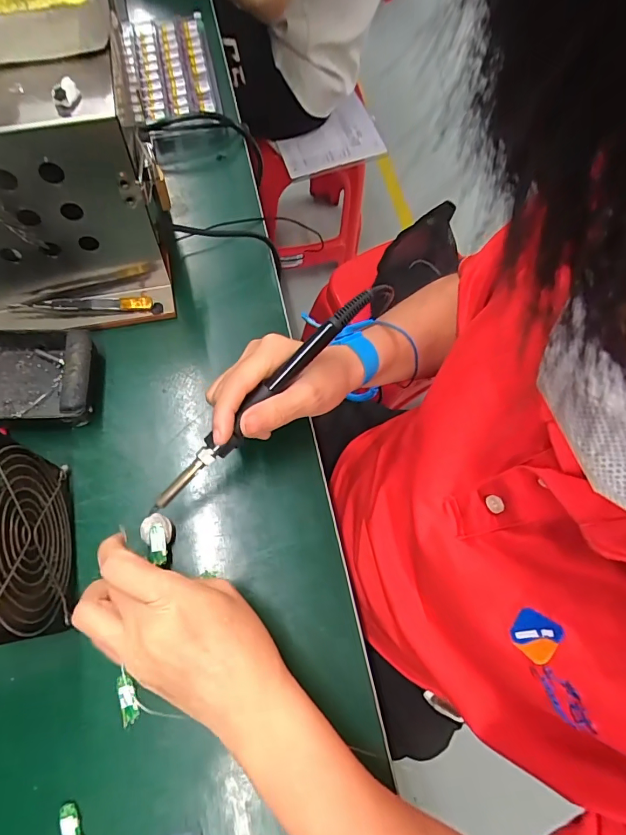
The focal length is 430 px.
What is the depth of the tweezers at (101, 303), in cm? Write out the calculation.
Edges: (34, 304), (154, 304)
Physical size parallel to the image plane ≈ 10.9 cm
Apparent size = 154 - 34 = 120 px
Distance from the camera = focal length * physical size / apparent size = 430 * 10.9 / 120 = 39.1 cm
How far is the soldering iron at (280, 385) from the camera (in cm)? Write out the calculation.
Edges: (158, 498), (387, 285)
Physical size parallel to the image plane ≈ 21.5 cm
Apparent size = sqrt((387 - 158)^2 + (498 - 285)^2) = 313 px
Distance from the camera = focal length * physical size / apparent size = 430 * 21.5 / 313 = 29.5 cm
